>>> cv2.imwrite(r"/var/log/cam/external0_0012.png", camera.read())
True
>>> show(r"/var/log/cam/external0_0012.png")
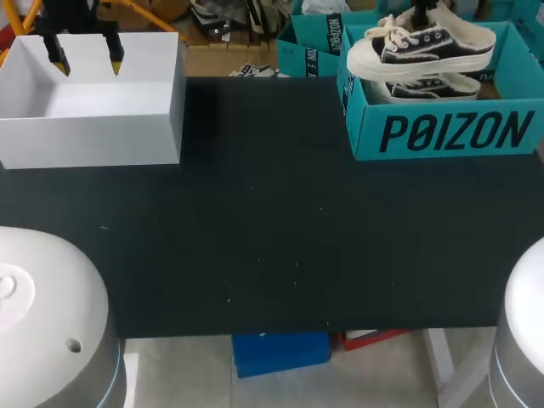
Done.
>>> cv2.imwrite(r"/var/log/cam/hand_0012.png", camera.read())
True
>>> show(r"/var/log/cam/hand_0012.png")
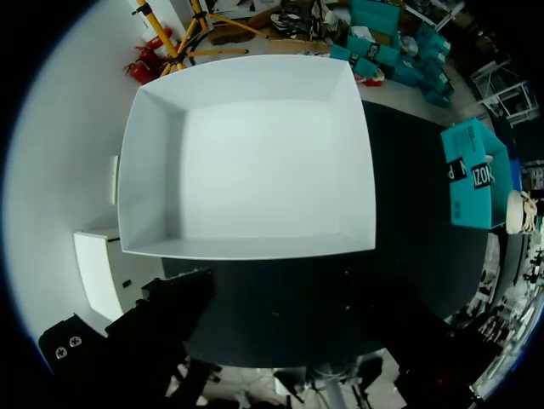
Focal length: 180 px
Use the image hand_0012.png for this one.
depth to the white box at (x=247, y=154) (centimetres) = 34
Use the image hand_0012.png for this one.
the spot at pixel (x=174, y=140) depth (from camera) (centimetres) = 34
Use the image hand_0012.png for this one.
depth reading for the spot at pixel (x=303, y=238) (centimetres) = 32
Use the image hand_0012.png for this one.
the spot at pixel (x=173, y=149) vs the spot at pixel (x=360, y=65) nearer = spot at pixel (x=173, y=149)
